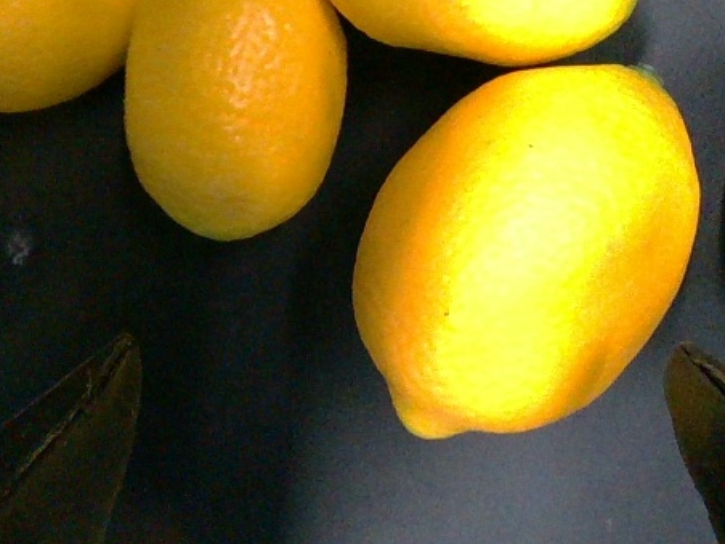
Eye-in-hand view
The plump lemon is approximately 0.070 m in width.
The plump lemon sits 0.116 m from the camera.
